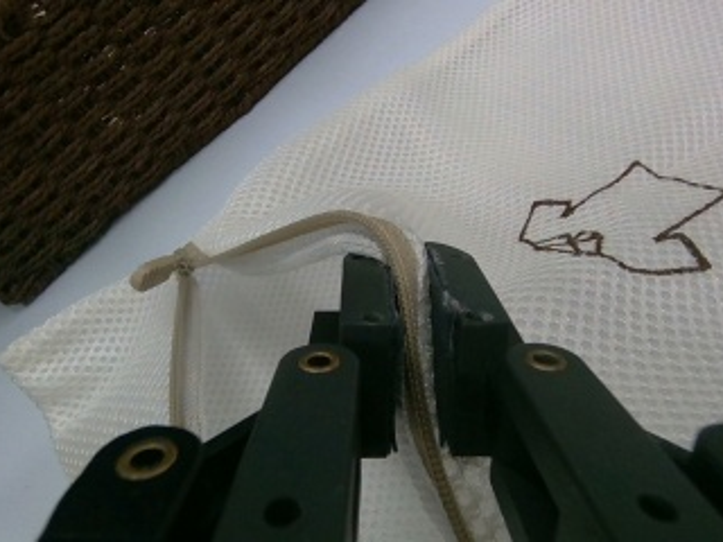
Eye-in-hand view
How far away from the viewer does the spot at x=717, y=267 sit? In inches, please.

6.1 in.

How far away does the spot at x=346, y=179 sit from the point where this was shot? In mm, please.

217 mm.

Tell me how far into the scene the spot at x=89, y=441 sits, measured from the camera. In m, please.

0.181 m.

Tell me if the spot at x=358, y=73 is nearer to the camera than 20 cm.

No.

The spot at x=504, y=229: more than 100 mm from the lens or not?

Yes.

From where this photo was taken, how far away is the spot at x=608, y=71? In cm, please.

22.2 cm.

